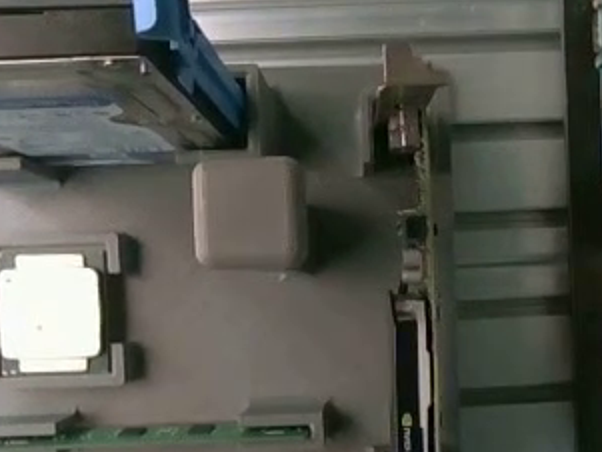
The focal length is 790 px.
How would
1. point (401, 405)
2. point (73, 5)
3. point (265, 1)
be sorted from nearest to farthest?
point (73, 5), point (401, 405), point (265, 1)

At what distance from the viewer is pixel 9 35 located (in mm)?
213

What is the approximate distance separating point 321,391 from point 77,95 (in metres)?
0.171

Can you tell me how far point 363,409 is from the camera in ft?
1.135

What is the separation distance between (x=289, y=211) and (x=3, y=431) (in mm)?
192

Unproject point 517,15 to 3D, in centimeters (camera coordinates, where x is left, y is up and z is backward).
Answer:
(-9.8, 9.5, -35.6)

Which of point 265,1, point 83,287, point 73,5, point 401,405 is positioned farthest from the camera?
point 265,1

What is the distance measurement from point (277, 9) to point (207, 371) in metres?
0.164

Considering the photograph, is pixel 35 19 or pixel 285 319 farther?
pixel 285 319

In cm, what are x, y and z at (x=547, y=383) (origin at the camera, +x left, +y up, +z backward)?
(-11.1, -7.1, -34.2)

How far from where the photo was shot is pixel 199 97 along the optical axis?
0.260 metres

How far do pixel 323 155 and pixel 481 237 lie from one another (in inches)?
3.13

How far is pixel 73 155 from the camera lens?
33.3 cm

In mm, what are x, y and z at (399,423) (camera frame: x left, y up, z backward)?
(-34, -69, -269)

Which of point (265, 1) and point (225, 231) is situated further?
point (265, 1)

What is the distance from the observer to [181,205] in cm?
35.9

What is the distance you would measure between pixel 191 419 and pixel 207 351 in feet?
0.102

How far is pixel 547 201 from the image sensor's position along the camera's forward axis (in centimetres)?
34.8

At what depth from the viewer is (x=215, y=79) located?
0.274m

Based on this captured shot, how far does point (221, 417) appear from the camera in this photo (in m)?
0.351

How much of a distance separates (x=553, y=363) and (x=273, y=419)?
5.03 inches

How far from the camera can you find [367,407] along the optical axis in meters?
0.346

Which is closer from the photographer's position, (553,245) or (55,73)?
(55,73)
